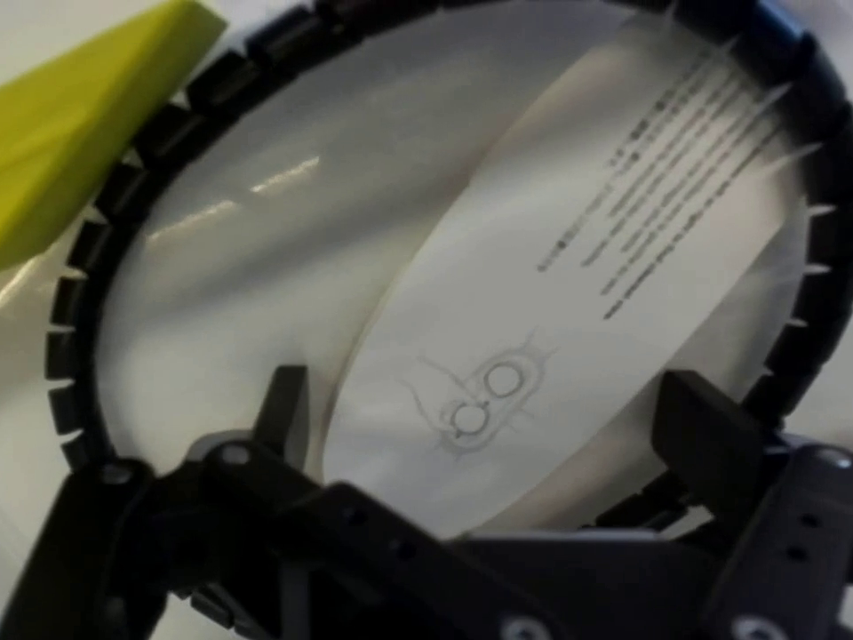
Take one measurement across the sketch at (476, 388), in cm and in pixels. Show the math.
Actual size ≈ 3.4 cm
Endpoints: (422, 417), (552, 349)
Size in pixels = √((552 − 422)² + (417 − 349)²) = 147 px
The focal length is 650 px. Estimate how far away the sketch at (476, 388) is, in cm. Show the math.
Distance = focal length × actual size / size in pixels = 650 × 3.4 / 147 = 15.0 cm
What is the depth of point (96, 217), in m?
0.133
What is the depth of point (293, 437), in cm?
13.4
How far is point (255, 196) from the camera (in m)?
0.137
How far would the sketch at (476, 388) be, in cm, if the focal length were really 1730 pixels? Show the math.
Distance = focal length × actual size / size in pixels = 1730 × 3.4 / 147 = 40.0 cm
